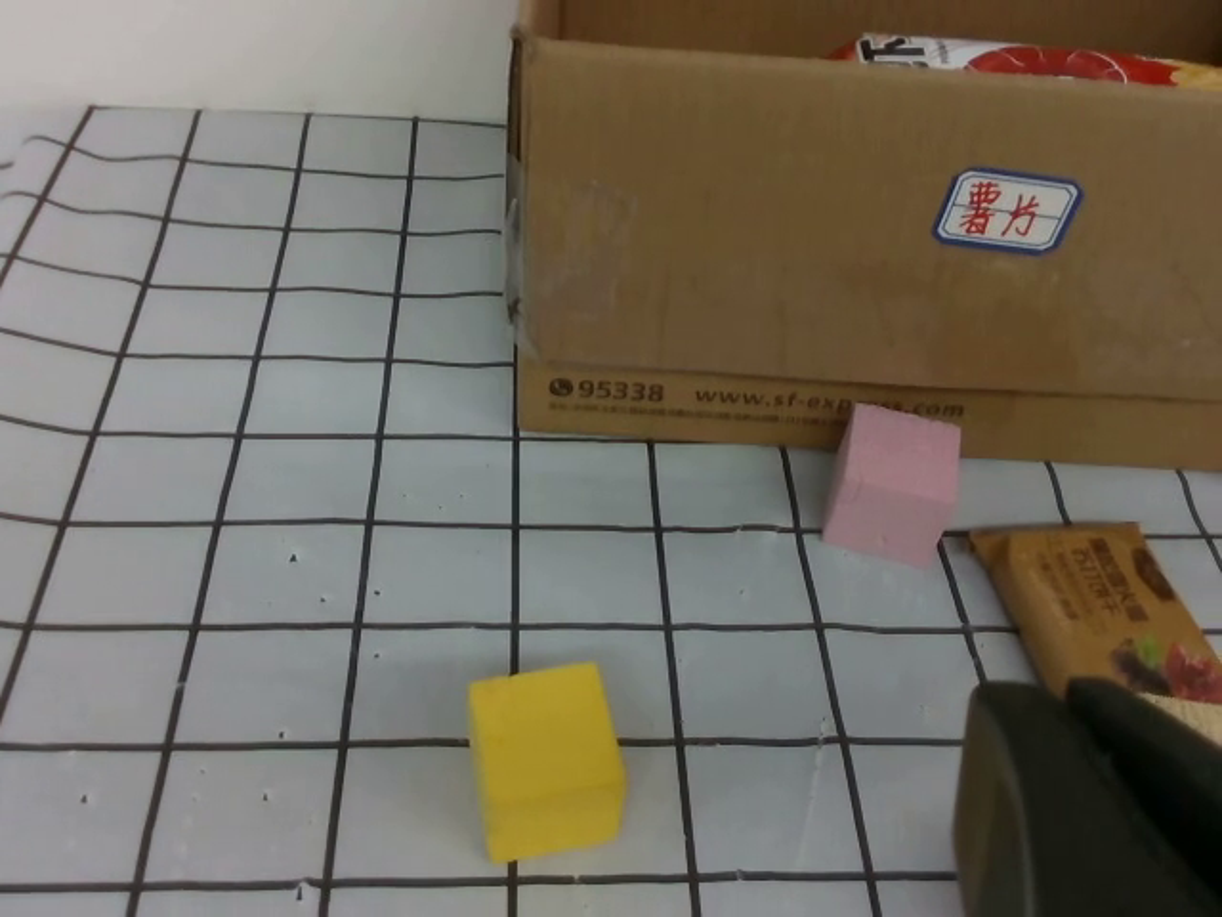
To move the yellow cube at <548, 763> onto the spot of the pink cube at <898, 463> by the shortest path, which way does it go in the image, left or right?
right
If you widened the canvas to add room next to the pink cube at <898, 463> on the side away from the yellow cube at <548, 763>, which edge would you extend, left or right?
right
